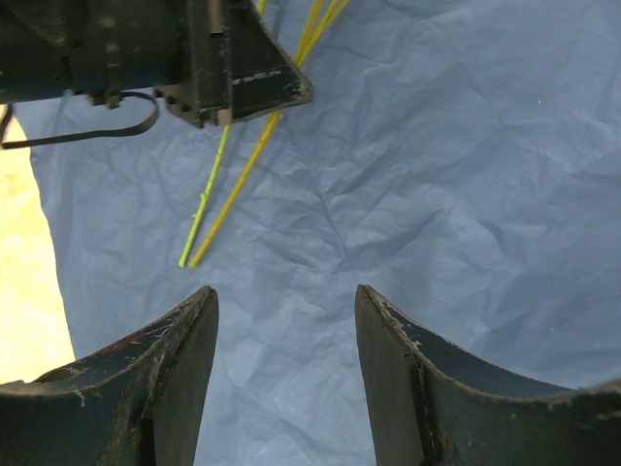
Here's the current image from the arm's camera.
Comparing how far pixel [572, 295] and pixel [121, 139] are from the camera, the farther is pixel [121, 139].
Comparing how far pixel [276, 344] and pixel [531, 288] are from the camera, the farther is pixel [276, 344].
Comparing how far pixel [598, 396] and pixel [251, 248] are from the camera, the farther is pixel [251, 248].
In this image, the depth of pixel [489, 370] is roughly 79 mm.
